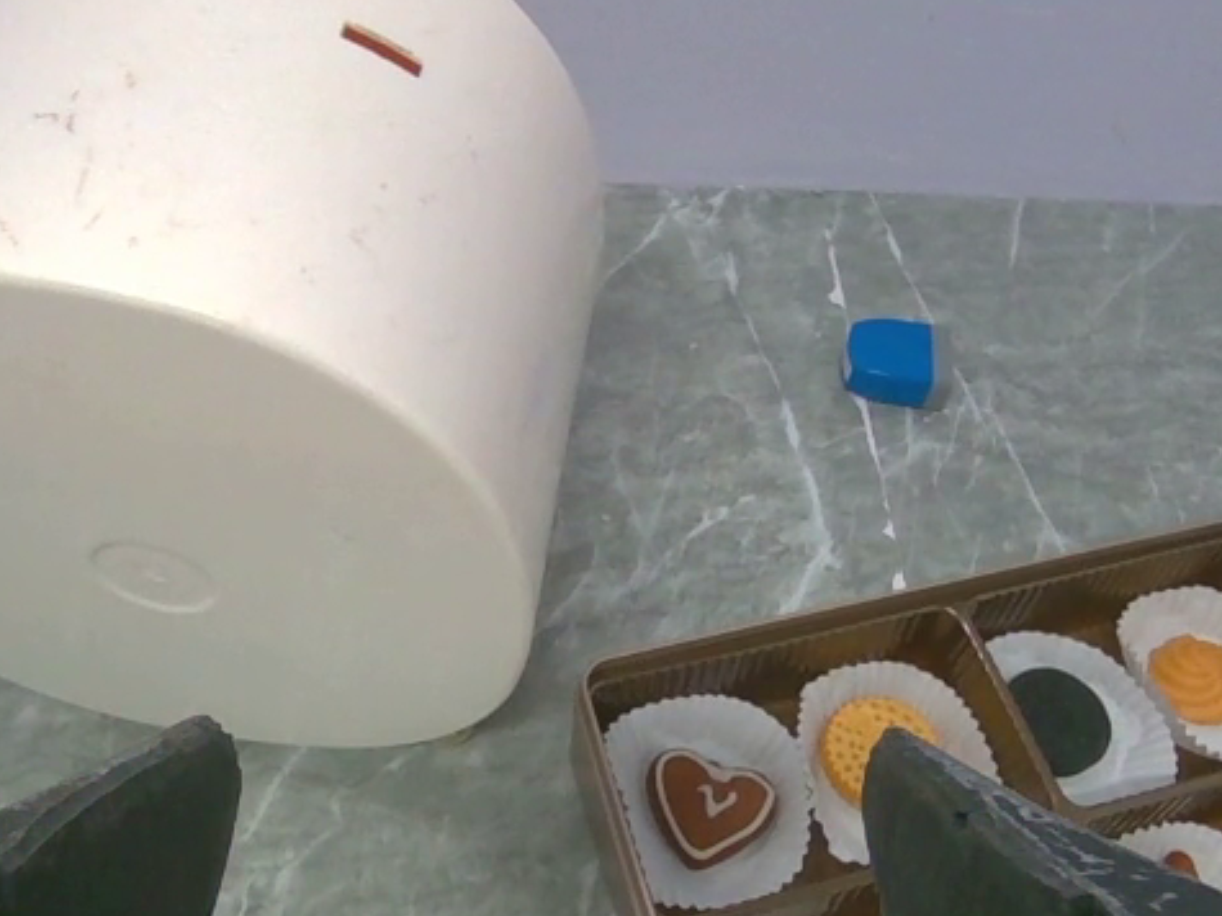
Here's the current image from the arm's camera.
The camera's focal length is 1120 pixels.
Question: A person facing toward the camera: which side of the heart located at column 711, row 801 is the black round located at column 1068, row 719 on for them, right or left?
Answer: left

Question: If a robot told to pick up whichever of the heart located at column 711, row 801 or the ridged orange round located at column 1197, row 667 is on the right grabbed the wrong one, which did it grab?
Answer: the heart

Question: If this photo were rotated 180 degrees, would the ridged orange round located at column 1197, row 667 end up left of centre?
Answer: yes

